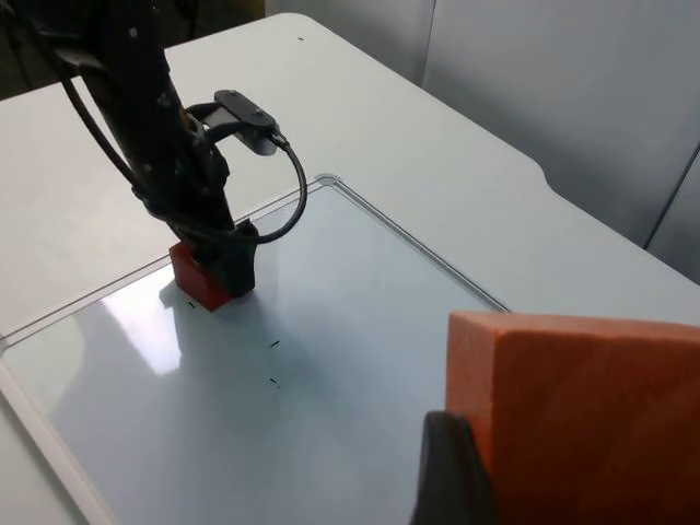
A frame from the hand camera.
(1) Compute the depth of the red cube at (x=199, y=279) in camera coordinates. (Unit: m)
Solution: 0.583 m.
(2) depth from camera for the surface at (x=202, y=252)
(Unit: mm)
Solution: 562 mm.
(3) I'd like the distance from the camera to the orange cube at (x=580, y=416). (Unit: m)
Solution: 0.095 m.
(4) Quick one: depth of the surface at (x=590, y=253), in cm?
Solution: 71.3 cm.
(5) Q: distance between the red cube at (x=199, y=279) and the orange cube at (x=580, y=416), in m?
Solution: 0.515 m.
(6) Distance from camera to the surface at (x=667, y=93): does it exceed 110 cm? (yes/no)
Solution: No.
